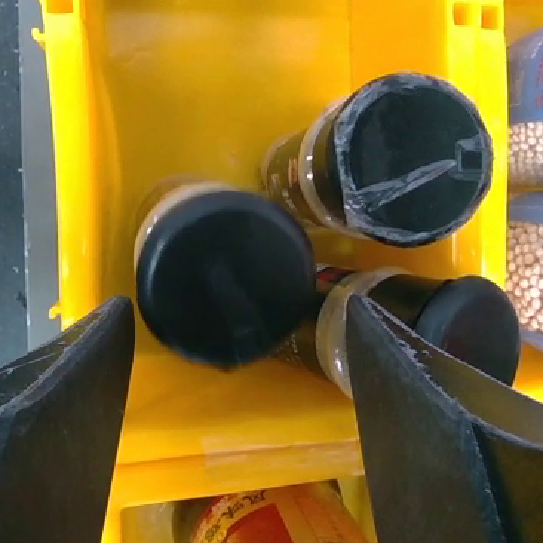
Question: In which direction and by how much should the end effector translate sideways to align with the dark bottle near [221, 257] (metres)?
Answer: For the dark bottle near [221, 257]: 0.004 meters left.

